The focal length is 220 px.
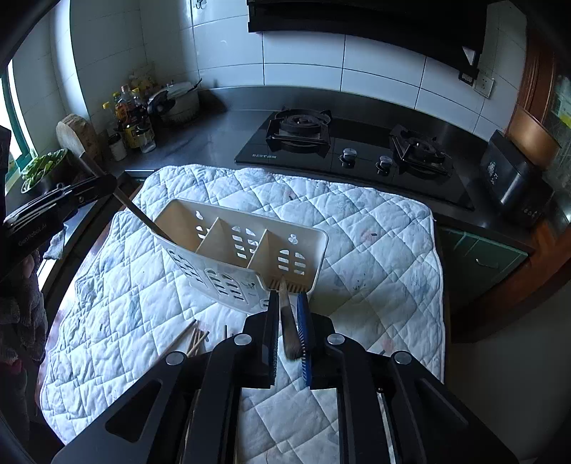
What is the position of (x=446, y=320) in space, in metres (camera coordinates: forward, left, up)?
(0.286, -0.281, -0.133)

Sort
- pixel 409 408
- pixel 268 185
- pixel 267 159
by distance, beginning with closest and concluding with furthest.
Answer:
pixel 409 408 < pixel 268 185 < pixel 267 159

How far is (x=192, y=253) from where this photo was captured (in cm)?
20.5

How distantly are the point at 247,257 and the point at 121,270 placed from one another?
281 millimetres

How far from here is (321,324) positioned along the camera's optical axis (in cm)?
9.0

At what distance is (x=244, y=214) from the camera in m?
0.235

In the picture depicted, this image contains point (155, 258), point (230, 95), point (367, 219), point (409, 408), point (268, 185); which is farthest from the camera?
point (230, 95)

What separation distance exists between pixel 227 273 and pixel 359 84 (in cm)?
89.1

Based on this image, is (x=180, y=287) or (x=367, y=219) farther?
(x=367, y=219)

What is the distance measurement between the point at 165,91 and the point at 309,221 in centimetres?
81.4

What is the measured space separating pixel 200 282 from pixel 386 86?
0.935m

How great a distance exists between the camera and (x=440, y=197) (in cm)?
50.1

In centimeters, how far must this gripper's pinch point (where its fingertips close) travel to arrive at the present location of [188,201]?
18.8

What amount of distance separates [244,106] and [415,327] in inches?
39.84

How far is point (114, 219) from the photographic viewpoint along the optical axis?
16.13 inches

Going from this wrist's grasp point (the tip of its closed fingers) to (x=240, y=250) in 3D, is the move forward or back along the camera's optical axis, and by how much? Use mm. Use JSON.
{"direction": "forward", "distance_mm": 155}

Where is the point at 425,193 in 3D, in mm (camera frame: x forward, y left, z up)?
(509, -390, 136)

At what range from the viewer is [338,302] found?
31.5 centimetres

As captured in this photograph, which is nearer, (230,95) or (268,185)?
(268,185)

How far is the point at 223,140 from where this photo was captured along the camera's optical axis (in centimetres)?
67.3

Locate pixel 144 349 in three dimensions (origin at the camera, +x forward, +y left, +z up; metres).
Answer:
(0.260, 0.216, -0.164)

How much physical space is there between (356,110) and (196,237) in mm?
823

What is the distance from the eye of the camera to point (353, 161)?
1.895 feet

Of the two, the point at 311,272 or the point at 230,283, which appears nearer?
the point at 230,283

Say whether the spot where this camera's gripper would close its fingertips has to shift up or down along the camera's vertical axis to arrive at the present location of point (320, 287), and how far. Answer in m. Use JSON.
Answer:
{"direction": "down", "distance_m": 0.031}

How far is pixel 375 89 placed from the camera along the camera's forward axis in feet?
2.211

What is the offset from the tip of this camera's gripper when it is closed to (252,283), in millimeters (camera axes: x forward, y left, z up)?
(82, 32, -3)
